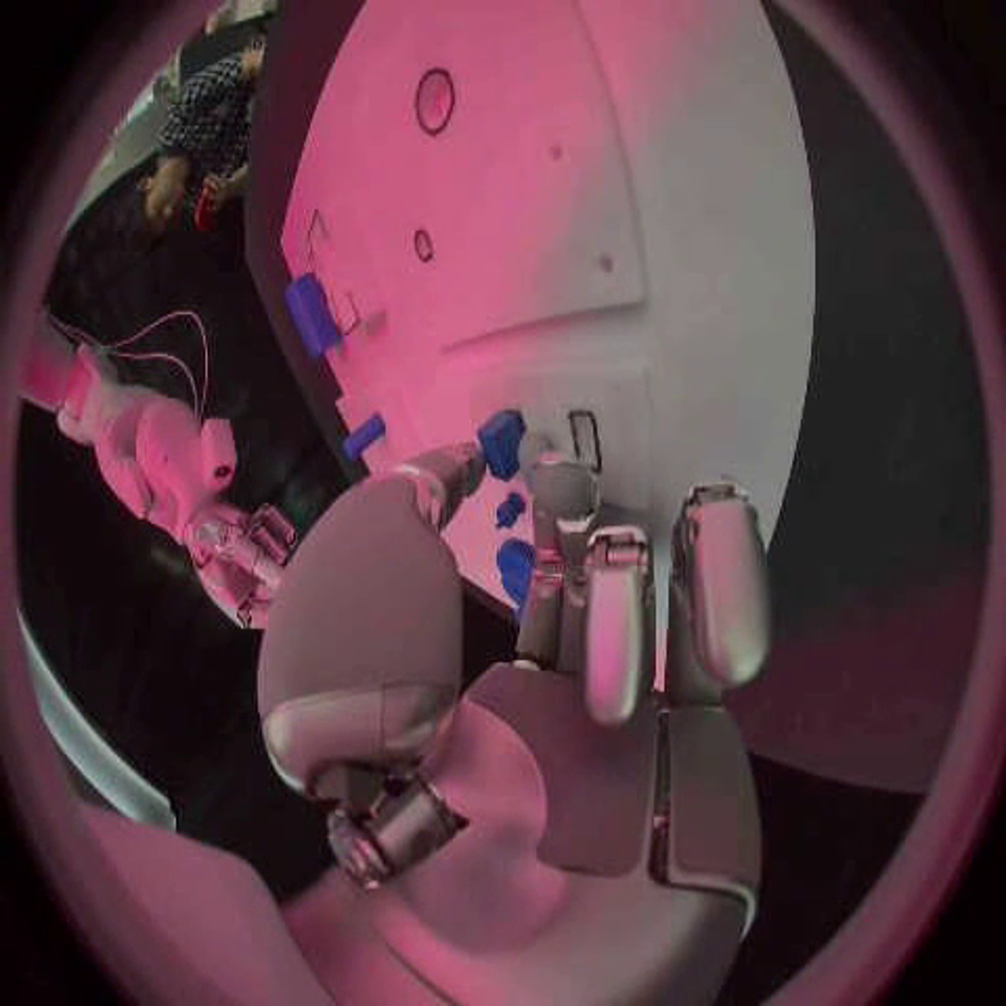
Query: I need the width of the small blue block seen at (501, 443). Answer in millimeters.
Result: 19
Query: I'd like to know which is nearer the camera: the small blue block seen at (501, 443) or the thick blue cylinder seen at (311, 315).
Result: small blue block
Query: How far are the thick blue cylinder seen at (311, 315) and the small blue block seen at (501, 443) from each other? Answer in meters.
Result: 0.207
